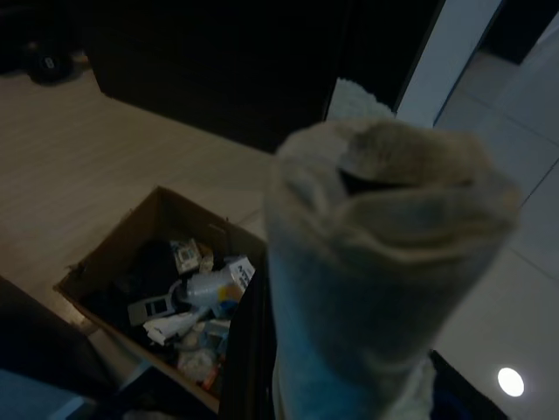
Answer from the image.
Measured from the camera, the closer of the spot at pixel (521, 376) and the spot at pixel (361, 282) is the spot at pixel (361, 282).
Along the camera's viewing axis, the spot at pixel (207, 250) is 0.813 m out.
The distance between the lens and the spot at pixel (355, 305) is 0.082 m.
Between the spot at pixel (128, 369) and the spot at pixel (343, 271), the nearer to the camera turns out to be the spot at pixel (343, 271).
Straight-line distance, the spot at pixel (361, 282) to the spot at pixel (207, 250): 0.760 m.
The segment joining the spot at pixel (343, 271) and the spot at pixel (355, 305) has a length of 0.009 m.
